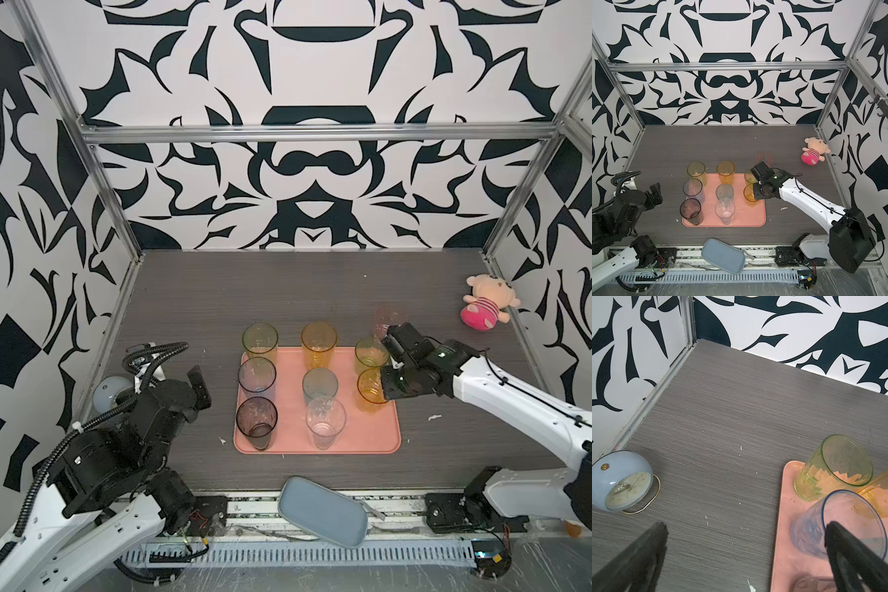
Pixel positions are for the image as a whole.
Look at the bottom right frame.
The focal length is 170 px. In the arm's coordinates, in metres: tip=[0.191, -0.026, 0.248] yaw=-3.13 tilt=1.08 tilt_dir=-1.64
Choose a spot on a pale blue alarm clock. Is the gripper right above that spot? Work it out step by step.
Pale blue alarm clock: pixel (620, 482)
Where the gripper would land: (720, 553)
Offset right in the picture ≈ -0.160 m
Offset up in the picture ≈ 0.080 m
Picture right, in the arm's axes = (cos(yaw), sin(yaw)) = (cos(-3.13), sin(-3.13)) = (-1.000, -0.012)
Picture up, in the arm's axes = (-sin(yaw), cos(yaw)) = (0.012, -1.000)
Move = offset right * picture right + offset up * picture up = -0.160 * (-1.000, -0.012) + 0.080 * (0.012, -1.000) = (0.161, -0.078) m
Goal = tip + move = (0.191, -0.026) + (0.161, -0.078) = (0.352, -0.104) m
Distance to move = sqrt(0.161^2 + (-0.078)^2) = 0.179 m
Lined up (within 0.02 m)? 0.179 >= 0.02, so no
